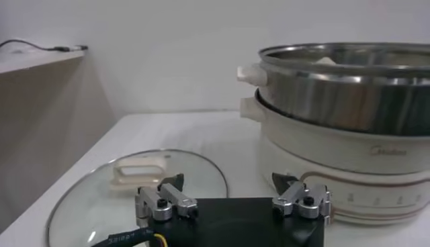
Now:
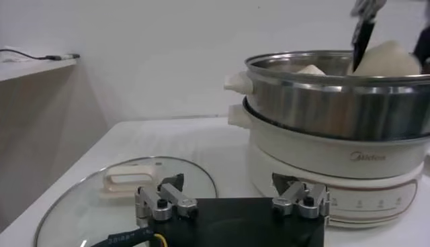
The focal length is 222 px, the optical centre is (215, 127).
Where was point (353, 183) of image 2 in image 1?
[371, 178]
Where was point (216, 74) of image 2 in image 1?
[224, 67]
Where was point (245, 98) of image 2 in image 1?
[257, 90]
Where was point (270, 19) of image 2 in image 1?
[281, 10]
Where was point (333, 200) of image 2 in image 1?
[350, 196]
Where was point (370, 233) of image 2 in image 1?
[386, 231]
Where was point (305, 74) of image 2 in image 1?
[322, 65]
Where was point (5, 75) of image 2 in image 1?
[15, 65]
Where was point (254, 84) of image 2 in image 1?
[269, 75]
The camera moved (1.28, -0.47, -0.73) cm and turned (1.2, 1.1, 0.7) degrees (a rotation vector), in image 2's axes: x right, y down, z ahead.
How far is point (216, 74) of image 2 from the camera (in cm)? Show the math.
Same point in image 1: (224, 67)
Lens distortion: small
Without the rotation = (224, 67) rotated by (-1.2, -1.1, -0.7) degrees = (219, 72)
Shift in x = 219 − 216 = 3 px, too small to triangulate
Depth by eye ≈ 71.5 cm
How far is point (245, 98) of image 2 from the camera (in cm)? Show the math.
Same point in image 1: (257, 90)
Lens distortion: small
Without the rotation = (257, 90) rotated by (-1.2, -1.1, -0.7) degrees = (252, 94)
Shift in x = 252 − 245 = 7 px, too small to triangulate
Depth by eye ≈ 40.9 cm
